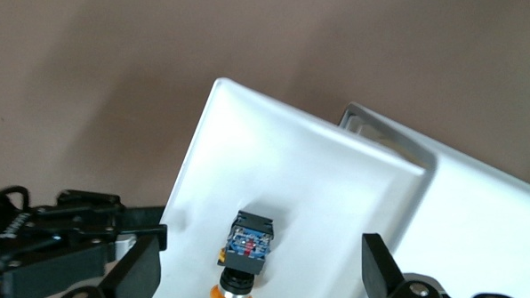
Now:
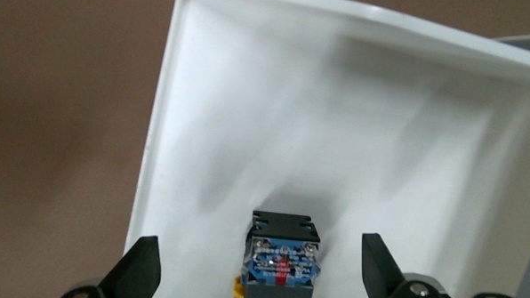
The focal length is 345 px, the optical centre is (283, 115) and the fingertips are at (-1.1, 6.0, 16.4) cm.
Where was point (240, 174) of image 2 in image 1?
[234, 188]
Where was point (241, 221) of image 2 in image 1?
[230, 215]
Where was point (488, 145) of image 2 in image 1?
[391, 193]
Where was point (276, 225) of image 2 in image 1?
[250, 221]
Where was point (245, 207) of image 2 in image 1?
[234, 207]
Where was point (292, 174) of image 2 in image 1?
[265, 193]
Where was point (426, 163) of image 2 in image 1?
[351, 199]
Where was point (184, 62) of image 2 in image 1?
[215, 118]
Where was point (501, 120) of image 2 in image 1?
[400, 181]
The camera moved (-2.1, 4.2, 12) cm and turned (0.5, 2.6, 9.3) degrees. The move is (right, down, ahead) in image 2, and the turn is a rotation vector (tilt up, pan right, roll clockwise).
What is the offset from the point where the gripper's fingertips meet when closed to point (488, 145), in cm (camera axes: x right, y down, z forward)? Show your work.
Match in image 1: (391, 193)
Lens distortion: small
With the camera's turn undone = (391, 193) rotated by (-0.5, -2.6, -9.3) degrees = (386, 178)
Disparity in x = 386 − 488 = -102 px
Pixels from centre = 386 − 283 = 103 px
Depth = (focal length × move right − pixels from centre × move ahead) / disparity = (345 × (-2.1) − 103 × 12) / (-102) = (-724.5 − 1236) / (-102) = -1960.5 / (-102) = 19.2 cm
Right of the camera ≈ 11.6 cm
Down from the camera ≈ 1.7 cm
Offset = (right, down, depth) − fingertips = (11.6, 1.7, 19.2) − (-1.1, 6.0, 16.4) = (12.7, -4.3, 2.8) cm
Would closing now pinch that exact spot? no
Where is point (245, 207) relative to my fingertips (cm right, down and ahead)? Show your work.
Match in image 1: (234, 207)
Lens distortion: small, but the point shifts too little to triangulate reliably
Depth ≈ 19.3 cm
Right of the camera = (x − centre x) × depth / focal length = (245 − 283) × 19.3 / 345 = -2.1 cm
Down from the camera = (y − centre y) × depth / focal length = (207 − 115) × 19.3 / 345 = 5.1 cm
Offset = (right, down, depth) − fingertips = (-2.1, 5.1, 19.3) − (-1.1, 6.0, 16.4) = (-1.0, -0.9, 2.9) cm
Would closing now pinch that exact spot? no
